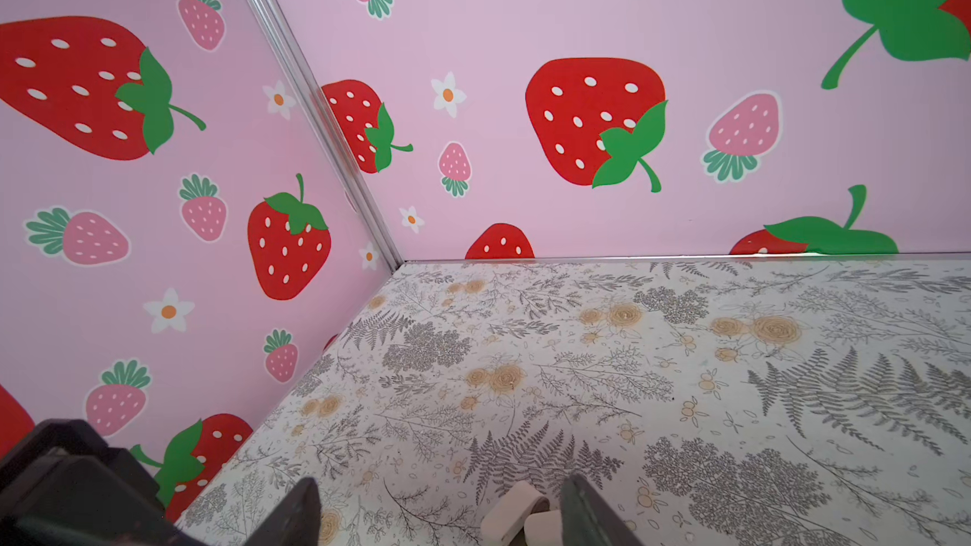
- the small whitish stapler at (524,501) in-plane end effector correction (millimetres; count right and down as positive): (74, 216)
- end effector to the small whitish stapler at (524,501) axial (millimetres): 149
